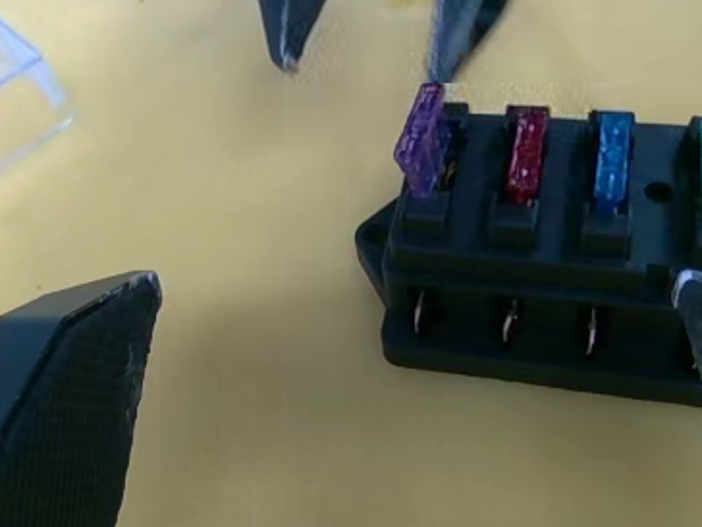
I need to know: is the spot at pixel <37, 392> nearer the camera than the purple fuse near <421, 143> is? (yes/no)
yes
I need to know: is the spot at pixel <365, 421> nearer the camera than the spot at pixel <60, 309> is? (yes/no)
no
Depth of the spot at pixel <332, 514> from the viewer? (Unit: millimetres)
133 mm
